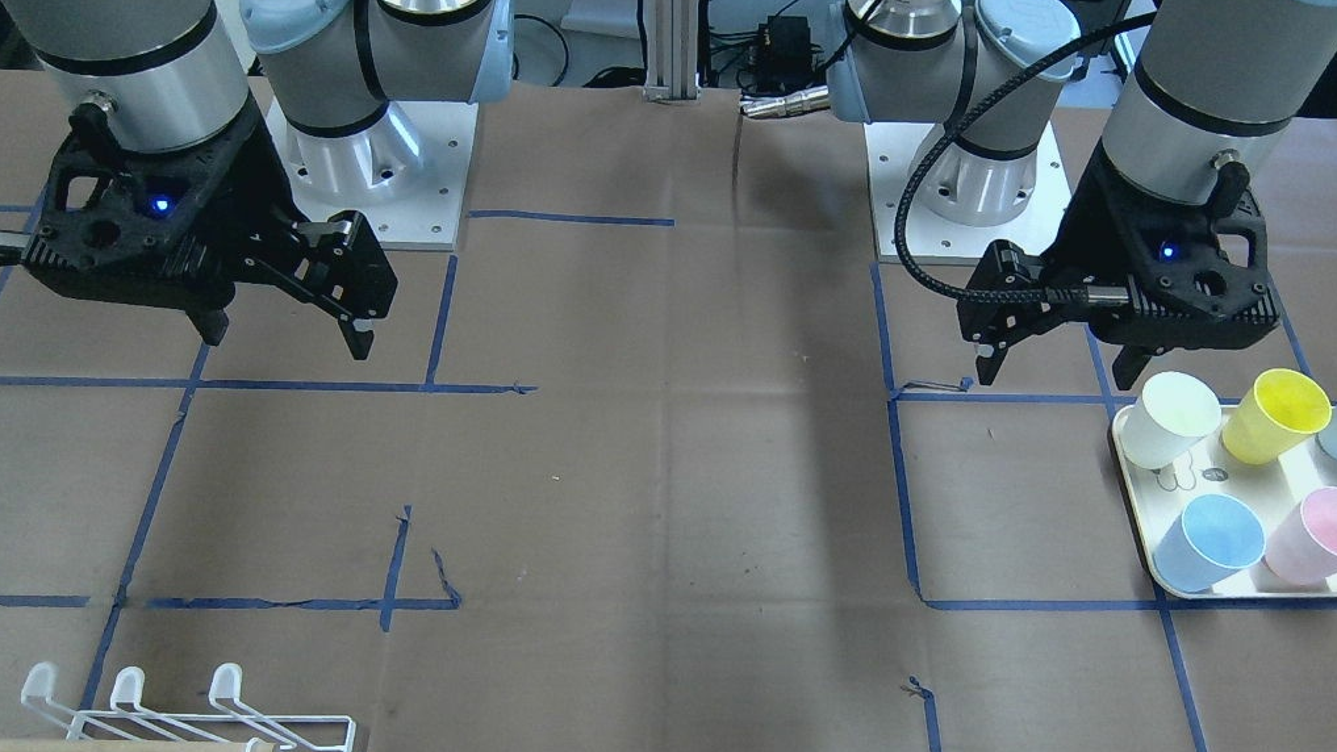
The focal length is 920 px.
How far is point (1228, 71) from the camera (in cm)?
38.7
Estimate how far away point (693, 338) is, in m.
1.003
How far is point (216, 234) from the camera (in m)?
0.456
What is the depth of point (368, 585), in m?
0.849
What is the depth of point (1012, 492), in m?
0.937
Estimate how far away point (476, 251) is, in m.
1.051
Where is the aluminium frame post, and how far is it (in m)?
(671, 15), 1.090 m
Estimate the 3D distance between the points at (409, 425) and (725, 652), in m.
0.402
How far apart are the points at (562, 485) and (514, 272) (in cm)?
28.8
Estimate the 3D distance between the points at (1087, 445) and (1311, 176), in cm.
56.6
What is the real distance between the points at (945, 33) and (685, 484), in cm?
51.6
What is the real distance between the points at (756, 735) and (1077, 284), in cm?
47.2
